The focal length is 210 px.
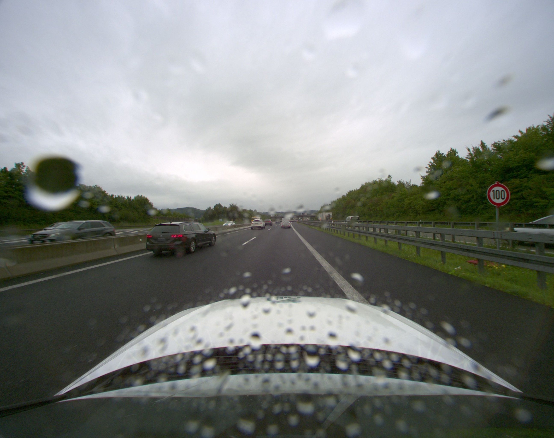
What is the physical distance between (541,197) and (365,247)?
19.8 m

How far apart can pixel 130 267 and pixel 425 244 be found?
33.4 feet

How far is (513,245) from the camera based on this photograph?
24.9 feet

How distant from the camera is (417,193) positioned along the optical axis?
38.2m

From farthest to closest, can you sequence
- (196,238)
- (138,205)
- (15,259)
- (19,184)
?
(138,205) → (19,184) → (196,238) → (15,259)

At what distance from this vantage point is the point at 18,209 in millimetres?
35362

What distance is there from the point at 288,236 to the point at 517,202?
78.0 ft

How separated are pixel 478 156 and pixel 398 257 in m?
30.2

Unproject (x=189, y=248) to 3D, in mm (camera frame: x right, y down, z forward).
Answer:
(-4103, 1368, 9336)

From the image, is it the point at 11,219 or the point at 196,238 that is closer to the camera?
the point at 196,238

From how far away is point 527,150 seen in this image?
21.0 metres

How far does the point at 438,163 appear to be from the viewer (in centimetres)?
3585

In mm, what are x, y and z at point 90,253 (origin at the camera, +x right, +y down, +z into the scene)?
(-7362, 1374, 8001)

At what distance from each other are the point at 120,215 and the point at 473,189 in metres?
81.3

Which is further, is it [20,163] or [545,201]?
[20,163]

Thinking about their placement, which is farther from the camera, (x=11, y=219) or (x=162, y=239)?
(x=11, y=219)

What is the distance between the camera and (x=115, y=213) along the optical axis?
60.1 metres

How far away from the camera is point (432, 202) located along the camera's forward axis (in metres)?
31.2

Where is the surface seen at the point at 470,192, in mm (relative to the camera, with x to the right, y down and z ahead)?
(23270, -3075, 25400)

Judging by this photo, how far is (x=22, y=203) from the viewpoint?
120 feet

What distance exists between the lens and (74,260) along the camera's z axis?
7.31m

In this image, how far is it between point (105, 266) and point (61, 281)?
168 centimetres

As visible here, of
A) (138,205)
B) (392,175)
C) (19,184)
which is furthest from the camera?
(138,205)
